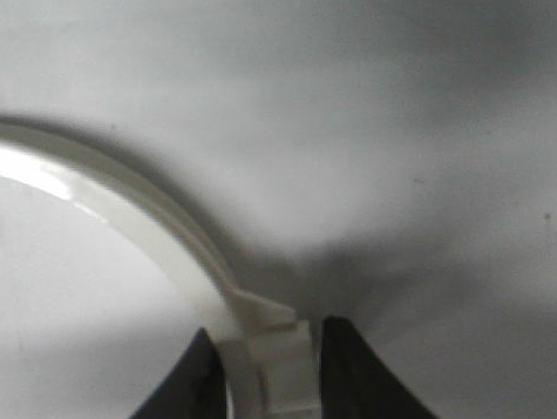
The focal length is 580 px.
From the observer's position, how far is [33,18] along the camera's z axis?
11.6 centimetres

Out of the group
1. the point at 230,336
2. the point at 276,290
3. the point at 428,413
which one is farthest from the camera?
the point at 276,290

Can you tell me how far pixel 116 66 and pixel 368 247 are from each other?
0.219 feet

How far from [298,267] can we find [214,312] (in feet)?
0.088

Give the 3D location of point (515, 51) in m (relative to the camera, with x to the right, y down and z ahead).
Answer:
(0.050, -0.033, 0.124)

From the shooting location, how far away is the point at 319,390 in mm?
118

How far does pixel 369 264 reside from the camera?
13.1 cm

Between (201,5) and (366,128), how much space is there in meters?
0.043

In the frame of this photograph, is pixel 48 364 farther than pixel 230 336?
Yes

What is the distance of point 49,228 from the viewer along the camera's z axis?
0.125 m

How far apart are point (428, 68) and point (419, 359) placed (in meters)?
0.067

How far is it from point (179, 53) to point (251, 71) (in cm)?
1.5

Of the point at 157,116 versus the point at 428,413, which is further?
the point at 157,116

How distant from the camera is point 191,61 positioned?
0.120 meters

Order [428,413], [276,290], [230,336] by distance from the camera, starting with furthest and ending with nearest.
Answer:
[276,290]
[230,336]
[428,413]

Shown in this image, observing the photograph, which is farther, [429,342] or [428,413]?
[429,342]

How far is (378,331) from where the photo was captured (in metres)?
0.135

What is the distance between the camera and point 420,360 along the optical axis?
137 mm

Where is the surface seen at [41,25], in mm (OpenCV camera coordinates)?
(-48, -37, 117)

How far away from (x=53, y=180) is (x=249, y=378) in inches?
2.10

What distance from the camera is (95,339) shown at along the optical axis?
131 millimetres

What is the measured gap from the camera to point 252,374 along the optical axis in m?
0.115

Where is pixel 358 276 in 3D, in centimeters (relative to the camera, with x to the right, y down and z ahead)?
(1.8, 1.5, 13.2)
